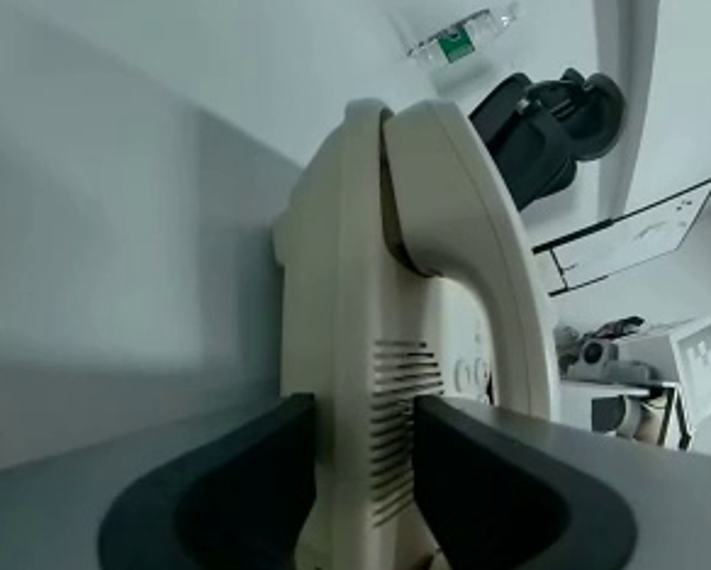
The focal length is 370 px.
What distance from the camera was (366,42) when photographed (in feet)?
1.398

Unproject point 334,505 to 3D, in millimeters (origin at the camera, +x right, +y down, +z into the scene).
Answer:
(-6, 66, 104)

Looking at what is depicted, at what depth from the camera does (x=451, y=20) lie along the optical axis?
3.110ft

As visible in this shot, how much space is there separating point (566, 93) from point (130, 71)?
0.851m

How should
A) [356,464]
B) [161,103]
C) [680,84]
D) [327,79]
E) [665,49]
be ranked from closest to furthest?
[356,464]
[161,103]
[327,79]
[665,49]
[680,84]

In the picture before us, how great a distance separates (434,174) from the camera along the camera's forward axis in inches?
3.96

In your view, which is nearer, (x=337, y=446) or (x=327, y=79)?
(x=337, y=446)

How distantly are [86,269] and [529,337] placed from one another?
131 millimetres

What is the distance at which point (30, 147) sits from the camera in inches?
3.37

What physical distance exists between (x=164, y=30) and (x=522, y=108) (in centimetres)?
75.4

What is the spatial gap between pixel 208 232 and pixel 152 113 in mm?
55

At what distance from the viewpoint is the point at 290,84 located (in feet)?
0.760

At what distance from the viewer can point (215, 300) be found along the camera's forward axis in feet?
0.454

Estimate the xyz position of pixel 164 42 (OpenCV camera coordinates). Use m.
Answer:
(-0.092, -0.111, 0.139)

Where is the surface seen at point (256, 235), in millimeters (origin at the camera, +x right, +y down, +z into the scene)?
(-46, -23, 168)

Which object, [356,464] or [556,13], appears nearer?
[356,464]

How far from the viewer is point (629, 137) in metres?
1.601

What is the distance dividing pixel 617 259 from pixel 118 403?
9.163 feet

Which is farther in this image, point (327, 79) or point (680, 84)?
point (680, 84)

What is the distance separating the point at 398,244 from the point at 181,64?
0.459 feet

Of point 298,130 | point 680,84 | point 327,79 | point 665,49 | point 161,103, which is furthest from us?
point 680,84

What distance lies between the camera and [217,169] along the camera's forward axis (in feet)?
0.509

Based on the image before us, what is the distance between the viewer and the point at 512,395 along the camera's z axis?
100 millimetres
